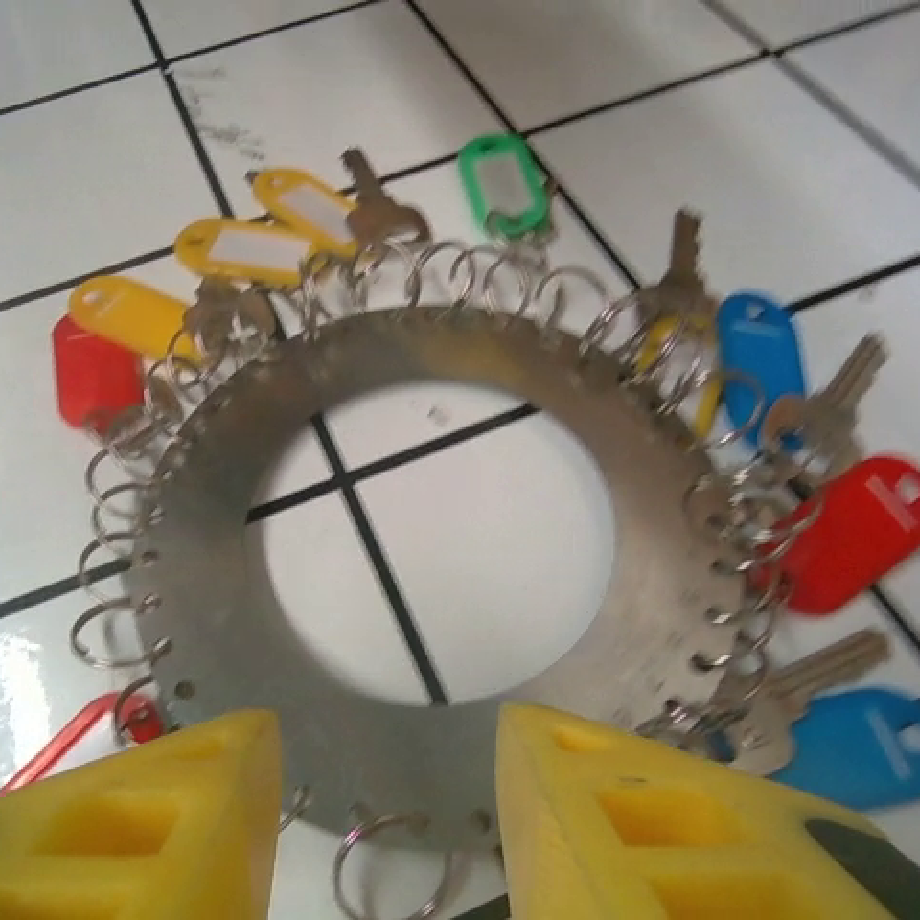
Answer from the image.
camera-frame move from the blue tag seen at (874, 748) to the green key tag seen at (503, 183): 5.9cm to the left, 14.6cm up and 8.9cm forward
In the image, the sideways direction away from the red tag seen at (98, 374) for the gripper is right.
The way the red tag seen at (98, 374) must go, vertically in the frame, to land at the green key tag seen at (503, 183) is up.
